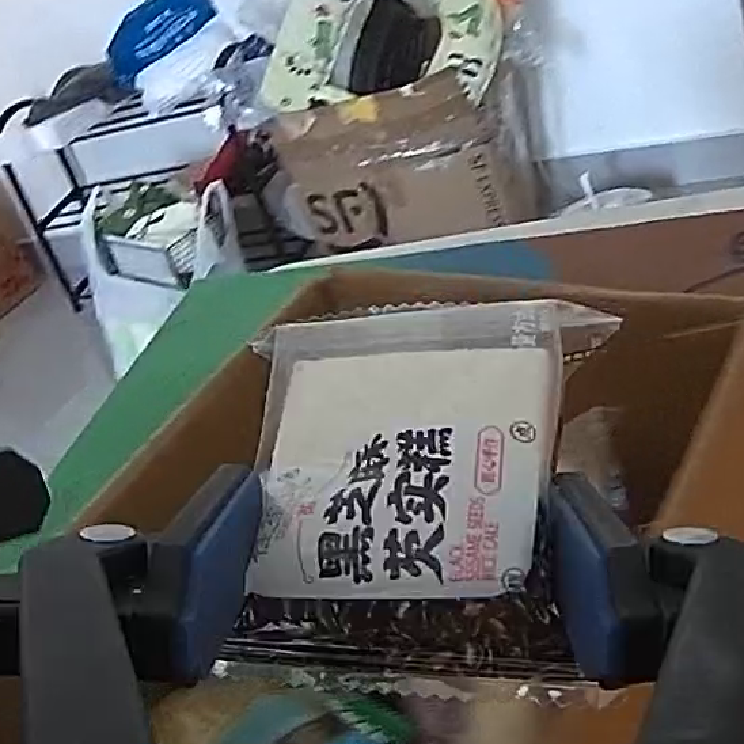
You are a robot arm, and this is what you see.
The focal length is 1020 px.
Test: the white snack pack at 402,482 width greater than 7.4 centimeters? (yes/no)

no

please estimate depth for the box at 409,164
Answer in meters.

1.783 meters

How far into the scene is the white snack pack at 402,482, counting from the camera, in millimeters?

131 millimeters

